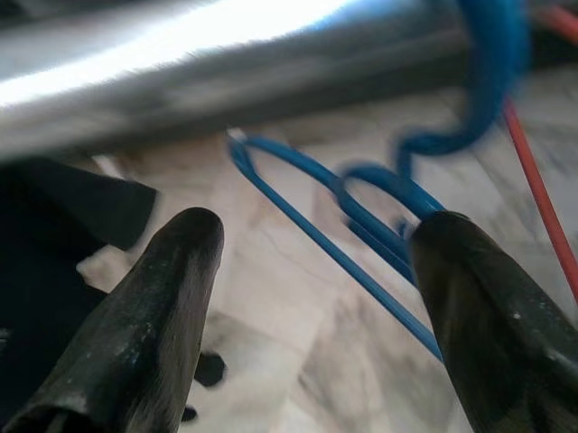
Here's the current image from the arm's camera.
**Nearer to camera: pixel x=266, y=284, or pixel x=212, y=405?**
Pixel x=212, y=405.

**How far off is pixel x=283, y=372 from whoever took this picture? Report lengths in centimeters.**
~76 cm.

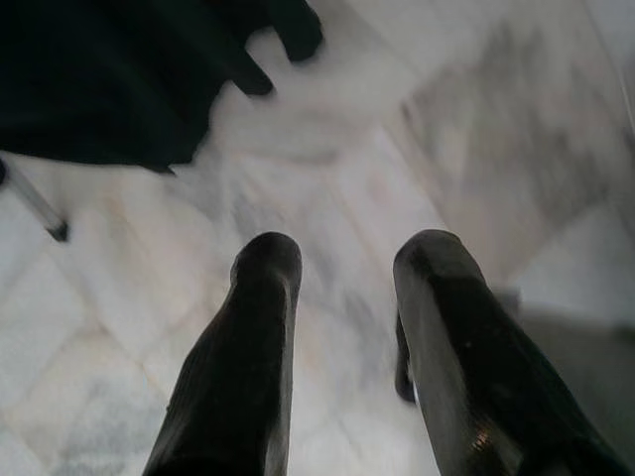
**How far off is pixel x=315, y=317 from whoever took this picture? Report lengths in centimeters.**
~60 cm.

